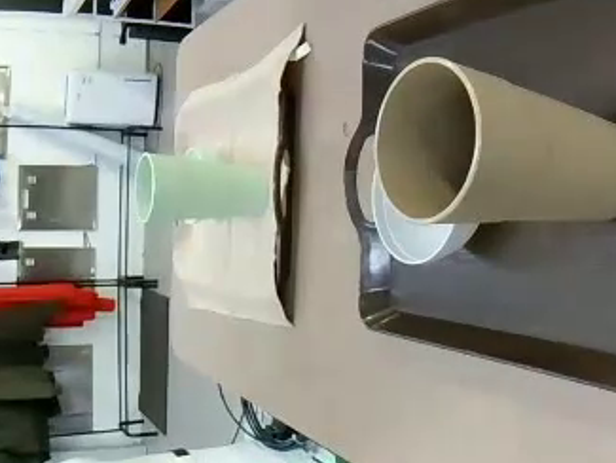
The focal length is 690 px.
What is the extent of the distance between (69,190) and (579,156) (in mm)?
4213

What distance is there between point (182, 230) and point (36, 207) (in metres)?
3.326

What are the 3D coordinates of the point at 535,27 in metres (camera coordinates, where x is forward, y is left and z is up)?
(0.489, -0.173, 0.156)

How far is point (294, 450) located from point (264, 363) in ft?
0.875

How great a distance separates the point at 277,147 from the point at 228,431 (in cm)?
260.0

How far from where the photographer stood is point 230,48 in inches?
39.33

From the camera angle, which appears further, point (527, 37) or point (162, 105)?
point (162, 105)

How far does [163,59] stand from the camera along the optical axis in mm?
4305

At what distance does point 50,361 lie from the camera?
13.610ft

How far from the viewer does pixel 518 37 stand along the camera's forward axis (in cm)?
50.5

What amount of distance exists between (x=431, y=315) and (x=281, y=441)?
0.588 metres

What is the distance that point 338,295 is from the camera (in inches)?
29.01

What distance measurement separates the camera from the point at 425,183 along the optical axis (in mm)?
400

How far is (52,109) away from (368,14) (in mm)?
3905

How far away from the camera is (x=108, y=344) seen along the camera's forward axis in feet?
14.315

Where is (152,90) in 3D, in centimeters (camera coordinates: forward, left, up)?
(432.8, 98.6, 93.0)

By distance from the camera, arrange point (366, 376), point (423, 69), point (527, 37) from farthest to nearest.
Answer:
1. point (366, 376)
2. point (527, 37)
3. point (423, 69)

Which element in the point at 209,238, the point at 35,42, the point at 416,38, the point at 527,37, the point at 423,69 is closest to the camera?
the point at 423,69

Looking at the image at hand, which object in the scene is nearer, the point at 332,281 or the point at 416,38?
the point at 416,38

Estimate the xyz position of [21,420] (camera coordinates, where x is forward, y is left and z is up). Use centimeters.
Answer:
(369.4, 168.1, -109.1)

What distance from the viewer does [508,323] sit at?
1.683 ft

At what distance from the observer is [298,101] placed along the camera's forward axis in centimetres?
81.7
